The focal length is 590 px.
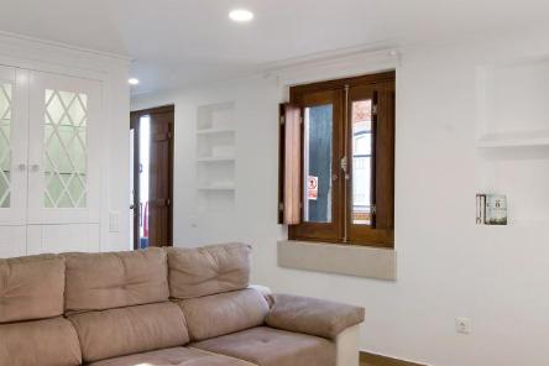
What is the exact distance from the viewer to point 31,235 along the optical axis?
14.9 ft

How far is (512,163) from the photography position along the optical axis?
4186 mm

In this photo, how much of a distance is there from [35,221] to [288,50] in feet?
7.86

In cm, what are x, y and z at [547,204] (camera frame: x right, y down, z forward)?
(189, 15, 400)

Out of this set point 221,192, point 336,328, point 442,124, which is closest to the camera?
point 336,328

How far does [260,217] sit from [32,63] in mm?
2370

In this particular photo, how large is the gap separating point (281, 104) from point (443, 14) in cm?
202

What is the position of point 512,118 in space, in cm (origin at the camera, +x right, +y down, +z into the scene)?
(171, -46, 418)

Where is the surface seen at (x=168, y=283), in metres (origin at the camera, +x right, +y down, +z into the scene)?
(-0.63, 0.62, 3.58)

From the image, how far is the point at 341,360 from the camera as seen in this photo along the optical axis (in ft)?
12.1

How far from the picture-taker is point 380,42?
450 centimetres

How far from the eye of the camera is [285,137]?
537 centimetres

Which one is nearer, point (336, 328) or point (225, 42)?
point (336, 328)

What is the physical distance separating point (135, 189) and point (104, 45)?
291cm

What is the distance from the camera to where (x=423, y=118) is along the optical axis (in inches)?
177

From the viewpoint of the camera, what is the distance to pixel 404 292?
4.58 m

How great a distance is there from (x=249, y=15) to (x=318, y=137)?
1686 millimetres

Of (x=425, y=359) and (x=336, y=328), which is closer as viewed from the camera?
(x=336, y=328)

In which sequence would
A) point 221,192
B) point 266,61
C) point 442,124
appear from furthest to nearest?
1. point 221,192
2. point 266,61
3. point 442,124

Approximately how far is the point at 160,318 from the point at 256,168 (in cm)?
257

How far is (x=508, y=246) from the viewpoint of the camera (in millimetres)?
3988

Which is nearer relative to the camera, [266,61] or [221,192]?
[266,61]

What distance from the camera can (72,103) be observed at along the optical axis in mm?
4837
